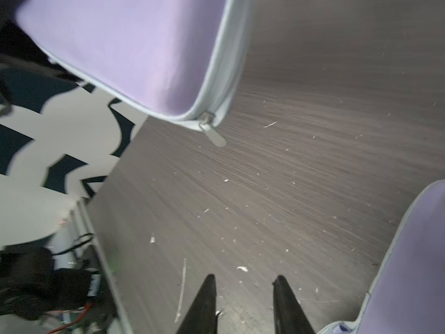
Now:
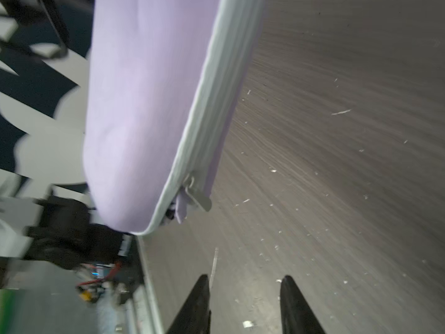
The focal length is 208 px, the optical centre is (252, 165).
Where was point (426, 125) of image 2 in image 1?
[325, 123]
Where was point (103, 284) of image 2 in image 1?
[73, 332]
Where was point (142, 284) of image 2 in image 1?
[116, 317]
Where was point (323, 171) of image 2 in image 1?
[263, 171]
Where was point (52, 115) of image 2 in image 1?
[5, 171]
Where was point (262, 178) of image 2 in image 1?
[217, 188]
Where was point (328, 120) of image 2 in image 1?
[262, 132]
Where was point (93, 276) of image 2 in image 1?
[61, 324]
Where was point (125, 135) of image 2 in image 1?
moved
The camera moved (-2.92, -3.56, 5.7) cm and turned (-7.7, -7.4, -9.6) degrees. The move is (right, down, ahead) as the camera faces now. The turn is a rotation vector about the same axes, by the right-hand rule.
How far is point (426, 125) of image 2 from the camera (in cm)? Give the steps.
Same point in image 1: (325, 123)
Lens distortion: small
Corrected for the turn = (325, 123) rotated by (7.7, 7.4, 9.6) degrees = (369, 106)
Shift in x = 369 - 426 = -57 px
Pixels from centre = 369 - 252 = 117 px
Depth = (focal length * move right - pixels from centre * move ahead) / shift = (208 * (-2.92) - 117 * 5.7) / (-57) = (-607.36 - 666.9) / (-57) = -1274.26 / (-57) = 22.4 cm
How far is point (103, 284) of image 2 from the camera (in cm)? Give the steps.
Same point in image 1: (73, 332)
Lens distortion: small, but non-square pixels can throw off triangulation
Estimated depth ~ 38.7 cm
